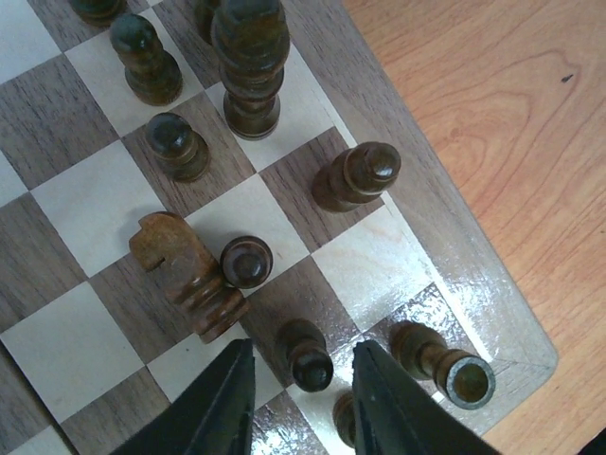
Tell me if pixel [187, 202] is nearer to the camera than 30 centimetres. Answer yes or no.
Yes
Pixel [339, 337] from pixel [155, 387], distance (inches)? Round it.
Approximately 2 inches
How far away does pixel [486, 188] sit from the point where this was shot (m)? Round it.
Approximately 0.15 metres
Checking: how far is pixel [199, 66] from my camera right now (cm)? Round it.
Approximately 12 centimetres
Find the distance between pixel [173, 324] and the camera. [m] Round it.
Approximately 0.11 metres
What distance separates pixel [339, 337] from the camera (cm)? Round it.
Approximately 12 centimetres
